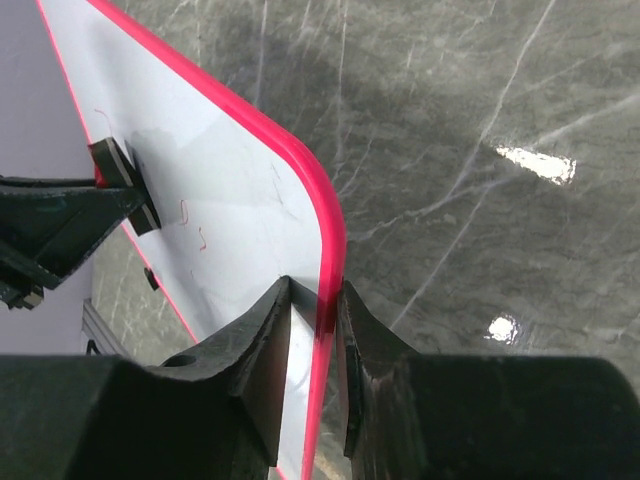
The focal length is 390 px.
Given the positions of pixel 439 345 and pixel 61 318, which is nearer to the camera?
pixel 439 345

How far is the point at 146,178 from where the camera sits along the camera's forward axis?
0.28 m

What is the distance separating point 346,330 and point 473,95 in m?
0.21

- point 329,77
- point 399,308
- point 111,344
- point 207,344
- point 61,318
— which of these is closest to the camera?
point 207,344

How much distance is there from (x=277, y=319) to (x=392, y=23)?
25.9 cm

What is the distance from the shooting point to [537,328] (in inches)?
8.83

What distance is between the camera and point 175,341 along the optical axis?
544mm

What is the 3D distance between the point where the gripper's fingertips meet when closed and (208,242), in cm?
9.6

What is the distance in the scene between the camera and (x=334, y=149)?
12.78 inches

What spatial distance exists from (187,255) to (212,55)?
0.28 meters

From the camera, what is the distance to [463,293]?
0.25 m

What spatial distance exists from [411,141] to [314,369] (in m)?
0.18

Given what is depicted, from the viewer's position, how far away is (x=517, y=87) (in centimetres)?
22.6

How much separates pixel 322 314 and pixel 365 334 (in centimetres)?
5.1

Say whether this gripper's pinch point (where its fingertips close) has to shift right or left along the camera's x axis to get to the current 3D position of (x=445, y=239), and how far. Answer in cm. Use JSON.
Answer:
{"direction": "right", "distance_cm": 8.3}

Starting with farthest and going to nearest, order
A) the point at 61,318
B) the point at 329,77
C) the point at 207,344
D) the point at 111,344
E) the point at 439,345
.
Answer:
the point at 61,318
the point at 111,344
the point at 329,77
the point at 439,345
the point at 207,344

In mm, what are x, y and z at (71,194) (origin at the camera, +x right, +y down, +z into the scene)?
(-168, -29, 255)

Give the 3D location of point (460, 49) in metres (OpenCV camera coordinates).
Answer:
(0.084, -0.120, 0.248)

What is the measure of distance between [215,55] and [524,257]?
388 millimetres

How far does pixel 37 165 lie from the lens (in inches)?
27.29

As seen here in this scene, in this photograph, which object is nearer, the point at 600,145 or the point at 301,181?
the point at 301,181

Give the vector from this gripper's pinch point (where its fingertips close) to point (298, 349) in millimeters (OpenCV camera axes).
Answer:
(-7, 29, 17)

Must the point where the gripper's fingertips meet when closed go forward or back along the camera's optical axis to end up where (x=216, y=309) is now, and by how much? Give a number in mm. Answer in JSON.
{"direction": "forward", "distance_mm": 113}

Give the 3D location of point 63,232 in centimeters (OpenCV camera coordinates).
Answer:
(-17.4, -0.4, 25.6)

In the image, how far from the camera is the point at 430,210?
0.878 feet

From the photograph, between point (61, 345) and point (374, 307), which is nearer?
point (374, 307)

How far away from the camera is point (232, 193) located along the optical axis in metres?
0.17
